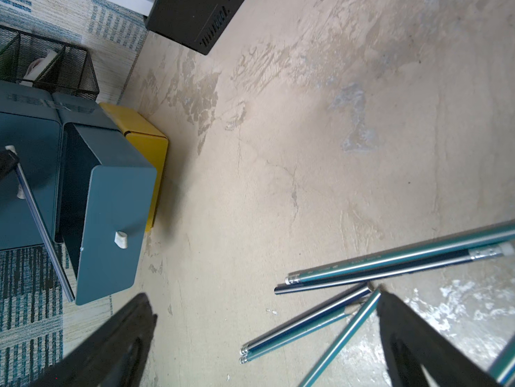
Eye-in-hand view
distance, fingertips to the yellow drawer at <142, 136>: 38.3 cm.
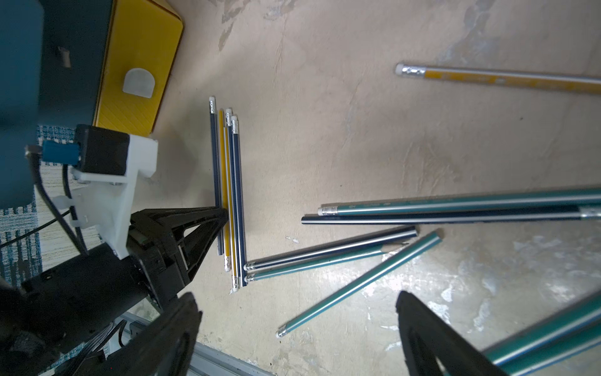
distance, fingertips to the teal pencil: 10.2 cm.
